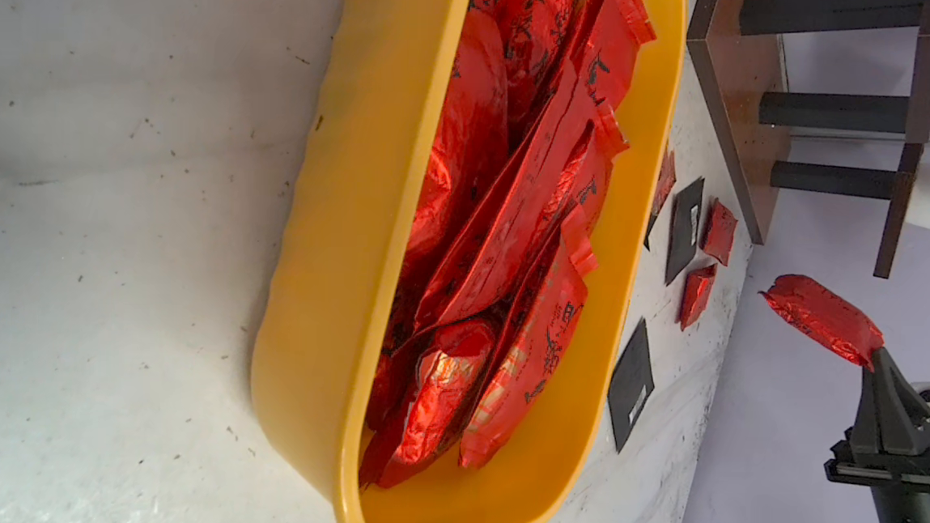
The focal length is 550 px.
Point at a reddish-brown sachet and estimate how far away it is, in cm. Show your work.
Location: (803, 301)
Opposite edges: (774, 284), (877, 350)
Size in pixels = sqrt((877 - 774)^2 + (350 - 284)^2) = 122 px
True size ≈ 9.8 cm
Depth = focal length * true size / size in pixels = 550 * 9.8 / 122 = 44.2 cm
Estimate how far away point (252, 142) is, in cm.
17.0
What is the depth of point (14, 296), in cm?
13.1
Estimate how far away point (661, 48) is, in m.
0.269
